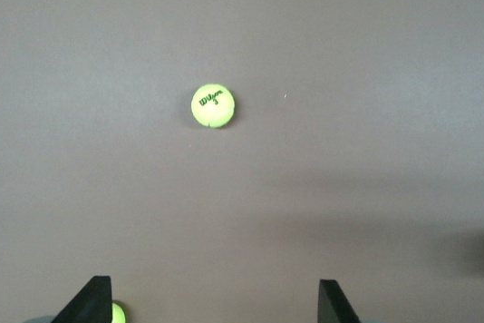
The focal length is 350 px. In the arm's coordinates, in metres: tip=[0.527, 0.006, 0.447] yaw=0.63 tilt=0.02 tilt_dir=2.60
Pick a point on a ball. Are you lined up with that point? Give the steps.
Ball: pixel (213, 102)
Going straight down, the gripper lands at: (234, 184)
Offset right in the image ~ -0.030 m
Offset up in the image ~ 0.134 m
Image right, in the arm's axes = (cos(yaw), sin(yaw)) = (cos(0.63), sin(0.63)) = (0.808, 0.589)
Image up, in the arm's axes = (-sin(yaw), cos(yaw)) = (-0.589, 0.808)
Move = offset right * image right + offset up * image up = -0.030 * (0.808, 0.589) + 0.134 * (-0.589, 0.808) = (-0.103, 0.091) m
Goal = tip + move = (0.527, 0.006) + (-0.103, 0.091) = (0.424, 0.097) m
Length of the move = sqrt((-0.103)**2 + 0.091**2) = 0.137 m
Lined up (within 0.02 m)? 0.137 >= 0.02, so no
